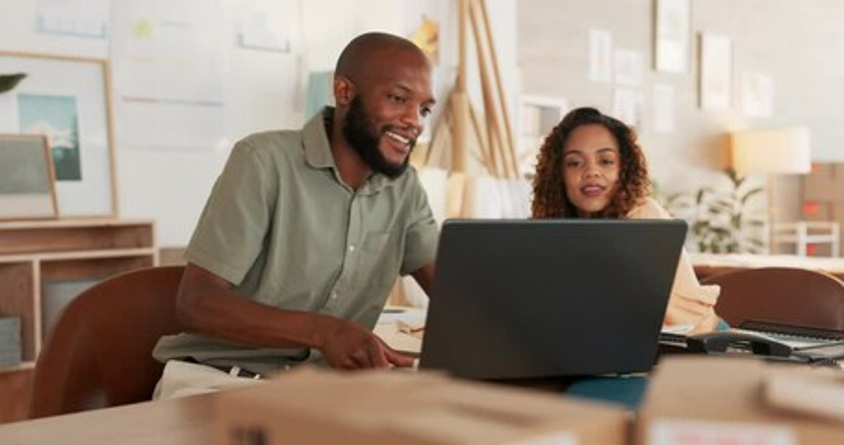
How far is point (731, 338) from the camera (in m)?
1.64
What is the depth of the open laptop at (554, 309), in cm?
132.6
